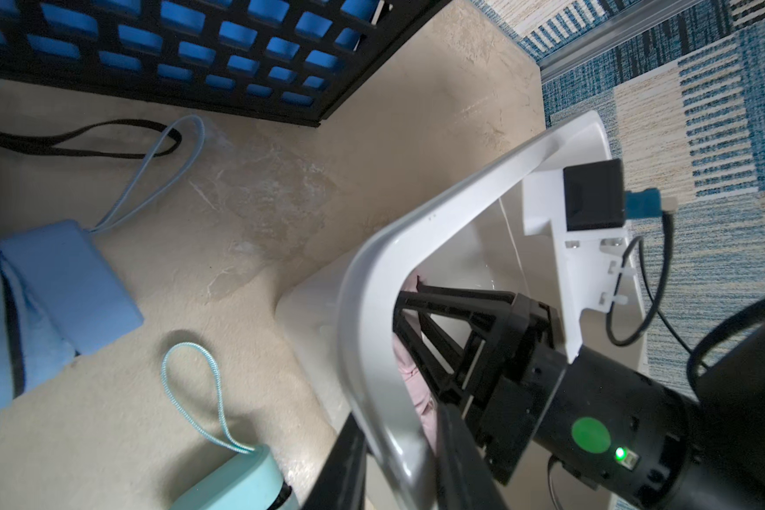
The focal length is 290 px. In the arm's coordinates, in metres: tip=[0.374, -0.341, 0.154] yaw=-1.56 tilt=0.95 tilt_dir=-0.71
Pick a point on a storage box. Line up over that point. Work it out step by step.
Storage box: at (454, 195)
Spot straight below the gripper: (267, 368)
Error right in the image ≈ 0.017 m
Error up in the image ≈ 0.075 m
Image right, in the arm's axes = (cos(yaw), sin(yaw)) = (cos(-1.56), sin(-1.56)) = (0.011, -1.000)
Image up, in the arm's axes = (-sin(yaw), cos(yaw)) = (1.000, 0.011)
Move = error right × image right + error up × image up = 0.017 × (0.011, -1.000) + 0.075 × (1.000, 0.011) = (0.075, -0.016) m
Target = tip + move = (0.374, -0.341) + (0.075, -0.016) = (0.449, -0.357) m
Distance to move = √(0.075² + (-0.016)²) = 0.077 m
Already lined up (within 0.02 m)? 0.077 ≥ 0.02, so no
